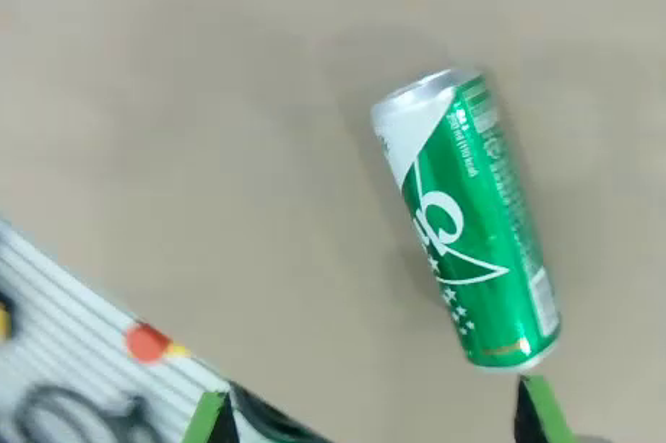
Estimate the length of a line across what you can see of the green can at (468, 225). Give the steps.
Real span: about 4.6 cm
Endpoints: (422, 244), (525, 203)
Span in the image = sqrt((525 - 422)^2 + (244 - 203)^2) = 111 px
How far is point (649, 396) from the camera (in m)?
0.237
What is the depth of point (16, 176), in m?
0.319
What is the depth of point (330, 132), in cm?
24.0
